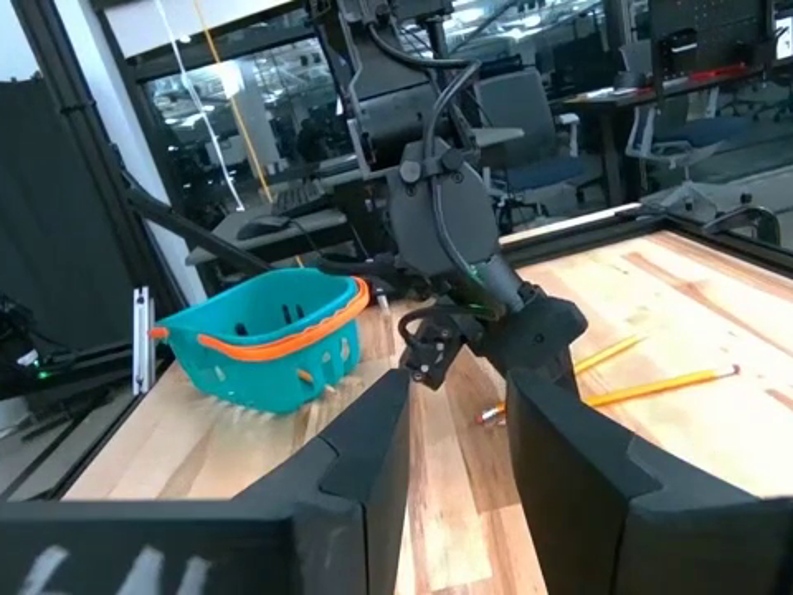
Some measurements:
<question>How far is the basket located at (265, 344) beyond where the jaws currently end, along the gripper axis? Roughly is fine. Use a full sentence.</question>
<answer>In the pointing direction, the distance still to close between the jaws and the basket is 32 centimetres.</answer>
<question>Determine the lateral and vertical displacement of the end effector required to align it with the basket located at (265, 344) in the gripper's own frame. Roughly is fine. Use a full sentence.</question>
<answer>The in-plane displacement from the gripper axis to the basket located at (265, 344) amounts to 14 centimetres left and 14 centimetres down.</answer>
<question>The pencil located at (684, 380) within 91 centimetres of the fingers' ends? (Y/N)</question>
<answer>Y</answer>
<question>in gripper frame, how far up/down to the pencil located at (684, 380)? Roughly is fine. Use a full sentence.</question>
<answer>The gripper's vertical error to the pencil located at (684, 380), expressed in its own frame, is 15 centimetres down.</answer>
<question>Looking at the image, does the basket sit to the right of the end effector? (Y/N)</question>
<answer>N</answer>
